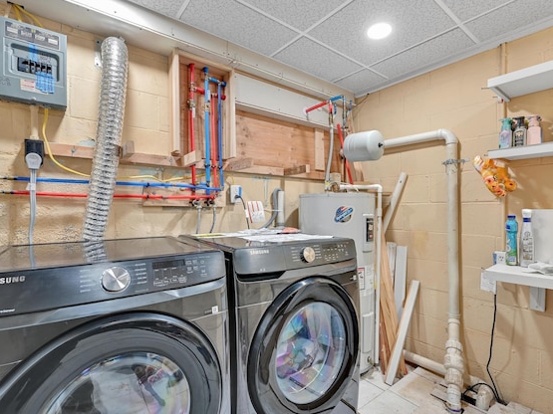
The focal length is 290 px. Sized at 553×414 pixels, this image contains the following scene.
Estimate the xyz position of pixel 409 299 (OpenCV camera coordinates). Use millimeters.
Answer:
(1109, 768, 2363)

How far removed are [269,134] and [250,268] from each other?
4.89ft

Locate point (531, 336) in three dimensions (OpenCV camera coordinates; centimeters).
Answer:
(164, 83, 178)

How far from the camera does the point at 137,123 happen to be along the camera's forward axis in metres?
1.82

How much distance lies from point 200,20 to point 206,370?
190 cm

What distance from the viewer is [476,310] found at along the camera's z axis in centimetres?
202

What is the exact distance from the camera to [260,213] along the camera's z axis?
226cm

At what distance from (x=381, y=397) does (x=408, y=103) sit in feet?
7.57

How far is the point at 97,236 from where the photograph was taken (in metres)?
1.48

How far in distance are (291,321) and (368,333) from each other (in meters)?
1.12

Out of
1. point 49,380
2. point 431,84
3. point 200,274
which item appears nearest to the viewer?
point 49,380

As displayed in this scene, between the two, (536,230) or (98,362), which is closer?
(98,362)

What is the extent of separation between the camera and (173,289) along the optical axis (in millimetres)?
1027

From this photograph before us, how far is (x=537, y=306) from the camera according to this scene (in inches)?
68.4

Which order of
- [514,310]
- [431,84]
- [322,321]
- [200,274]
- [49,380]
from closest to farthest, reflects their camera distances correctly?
[49,380]
[200,274]
[322,321]
[514,310]
[431,84]

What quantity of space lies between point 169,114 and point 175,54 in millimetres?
374

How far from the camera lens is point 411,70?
237cm

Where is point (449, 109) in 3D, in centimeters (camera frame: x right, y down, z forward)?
(135, -76, 219)

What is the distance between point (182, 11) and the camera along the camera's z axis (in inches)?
67.7

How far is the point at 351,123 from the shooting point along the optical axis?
2825mm

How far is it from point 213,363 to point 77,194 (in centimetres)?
119

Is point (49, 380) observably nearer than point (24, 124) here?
Yes
